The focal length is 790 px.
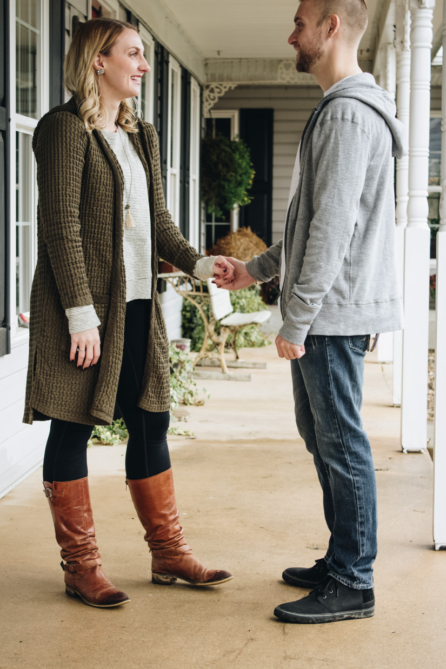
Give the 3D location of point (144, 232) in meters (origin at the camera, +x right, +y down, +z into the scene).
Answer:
(-0.25, -0.32, 2.48)

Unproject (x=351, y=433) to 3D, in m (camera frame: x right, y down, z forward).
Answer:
(0.37, 0.28, 2.29)

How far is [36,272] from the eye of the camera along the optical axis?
2.37m

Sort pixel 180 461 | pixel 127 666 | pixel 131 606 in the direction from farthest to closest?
pixel 180 461
pixel 131 606
pixel 127 666

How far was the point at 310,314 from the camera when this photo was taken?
7.10ft

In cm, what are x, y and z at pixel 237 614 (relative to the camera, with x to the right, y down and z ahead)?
(4, 85, 241)

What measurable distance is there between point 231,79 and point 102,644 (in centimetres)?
894

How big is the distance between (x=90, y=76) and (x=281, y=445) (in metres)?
2.74

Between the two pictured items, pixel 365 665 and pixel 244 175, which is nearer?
pixel 365 665

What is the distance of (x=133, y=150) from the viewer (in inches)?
97.7

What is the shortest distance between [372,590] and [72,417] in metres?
1.05

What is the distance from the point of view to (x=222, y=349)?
7021 mm

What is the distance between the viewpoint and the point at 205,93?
33.7 ft

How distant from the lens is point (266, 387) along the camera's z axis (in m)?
6.50

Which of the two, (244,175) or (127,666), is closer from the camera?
(127,666)

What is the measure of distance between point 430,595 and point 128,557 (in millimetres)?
1049

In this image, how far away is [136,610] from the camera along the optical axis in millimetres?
2433

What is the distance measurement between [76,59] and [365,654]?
6.20 feet

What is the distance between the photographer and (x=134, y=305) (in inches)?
96.1

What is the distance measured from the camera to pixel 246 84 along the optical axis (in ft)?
34.5

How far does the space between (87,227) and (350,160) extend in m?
0.78

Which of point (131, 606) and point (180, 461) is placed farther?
point (180, 461)

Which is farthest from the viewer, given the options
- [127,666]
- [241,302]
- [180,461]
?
[241,302]
